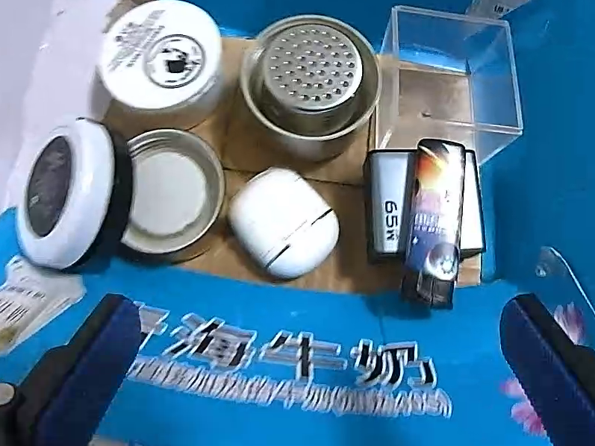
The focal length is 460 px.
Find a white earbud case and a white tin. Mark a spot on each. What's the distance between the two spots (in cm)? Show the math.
White earbud case: pixel (284, 230), depth ≈ 21.6 cm
White tin: pixel (160, 62), depth ≈ 21.8 cm
Difference across the image ≈ 10.4 cm
Depth difference = 21.8 - 21.6 = 0.2 cm
Straight-line distance = √(difference across the image² + depth difference²) = √(10.4² + 0.2²) = 10.4 cm
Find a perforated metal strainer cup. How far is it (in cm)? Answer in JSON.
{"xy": [310, 77], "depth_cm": 20.8}
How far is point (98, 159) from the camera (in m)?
0.178
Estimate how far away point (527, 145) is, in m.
0.232
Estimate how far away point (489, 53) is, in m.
0.246
